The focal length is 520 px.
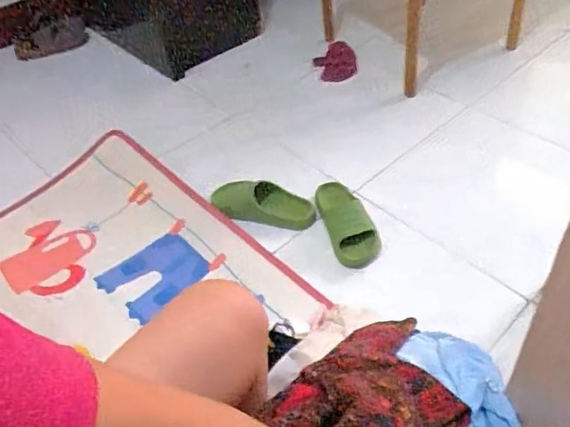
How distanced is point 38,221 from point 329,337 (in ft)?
2.583

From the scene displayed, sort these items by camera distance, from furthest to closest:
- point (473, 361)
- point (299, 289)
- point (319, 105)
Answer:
point (319, 105) → point (299, 289) → point (473, 361)

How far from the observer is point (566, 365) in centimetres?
57.7

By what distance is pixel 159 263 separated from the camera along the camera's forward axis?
1.166 meters

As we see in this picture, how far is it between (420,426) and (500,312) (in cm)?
55.9

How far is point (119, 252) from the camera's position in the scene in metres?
1.231

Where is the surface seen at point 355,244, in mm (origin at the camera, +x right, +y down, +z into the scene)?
(150, 66, 1093)

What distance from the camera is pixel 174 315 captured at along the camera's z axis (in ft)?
1.982

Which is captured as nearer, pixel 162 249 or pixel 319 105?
pixel 162 249

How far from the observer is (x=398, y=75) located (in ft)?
5.082

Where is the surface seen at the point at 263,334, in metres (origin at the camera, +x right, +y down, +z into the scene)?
(-0.023, 0.135, 0.583)

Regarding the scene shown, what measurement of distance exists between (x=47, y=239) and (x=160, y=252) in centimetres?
27.9

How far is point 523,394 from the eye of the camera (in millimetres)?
602

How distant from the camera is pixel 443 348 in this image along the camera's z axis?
2.478 feet

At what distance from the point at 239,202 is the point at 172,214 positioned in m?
0.155

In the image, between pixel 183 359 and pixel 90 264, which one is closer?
pixel 183 359

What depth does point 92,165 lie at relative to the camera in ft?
4.355

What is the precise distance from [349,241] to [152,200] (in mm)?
478

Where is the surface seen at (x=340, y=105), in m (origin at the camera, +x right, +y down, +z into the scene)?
(0.177, -0.342, 1.644)

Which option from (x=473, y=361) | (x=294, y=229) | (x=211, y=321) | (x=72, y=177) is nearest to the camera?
(x=211, y=321)

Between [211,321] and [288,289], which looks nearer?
[211,321]

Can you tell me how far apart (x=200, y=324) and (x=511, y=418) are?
38.6 cm

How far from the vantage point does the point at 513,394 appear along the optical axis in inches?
24.06
